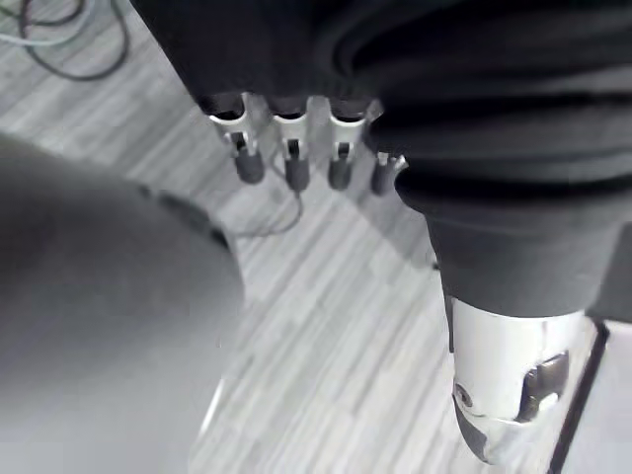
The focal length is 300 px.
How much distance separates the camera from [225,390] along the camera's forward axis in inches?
23.68

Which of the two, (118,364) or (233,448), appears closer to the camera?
(118,364)

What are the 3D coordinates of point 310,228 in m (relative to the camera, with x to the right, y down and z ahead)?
(-0.031, -0.042, 0.687)

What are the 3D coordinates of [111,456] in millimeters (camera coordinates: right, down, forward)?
(-79, 78, 108)

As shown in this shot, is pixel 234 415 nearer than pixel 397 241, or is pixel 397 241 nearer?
pixel 234 415

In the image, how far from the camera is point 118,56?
20.18 inches

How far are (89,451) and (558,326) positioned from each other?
0.155m

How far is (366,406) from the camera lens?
0.765 m

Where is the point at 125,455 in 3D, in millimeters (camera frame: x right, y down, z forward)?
(-77, 81, 114)

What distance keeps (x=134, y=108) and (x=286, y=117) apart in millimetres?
532

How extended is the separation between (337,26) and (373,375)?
82.3 cm

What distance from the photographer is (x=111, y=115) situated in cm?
51.1

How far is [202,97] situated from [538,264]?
108 mm

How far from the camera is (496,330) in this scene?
89 millimetres

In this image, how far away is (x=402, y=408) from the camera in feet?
2.690

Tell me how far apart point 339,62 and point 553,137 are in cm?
4.4

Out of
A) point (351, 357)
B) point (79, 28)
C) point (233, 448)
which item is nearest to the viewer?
point (79, 28)

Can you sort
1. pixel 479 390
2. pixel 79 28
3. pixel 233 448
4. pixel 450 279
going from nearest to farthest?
pixel 450 279, pixel 479 390, pixel 79 28, pixel 233 448

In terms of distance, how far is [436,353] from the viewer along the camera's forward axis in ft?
2.890

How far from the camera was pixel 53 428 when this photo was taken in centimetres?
9.2

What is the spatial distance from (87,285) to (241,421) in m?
0.617

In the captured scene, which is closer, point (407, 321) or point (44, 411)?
point (44, 411)

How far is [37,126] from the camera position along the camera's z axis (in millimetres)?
469
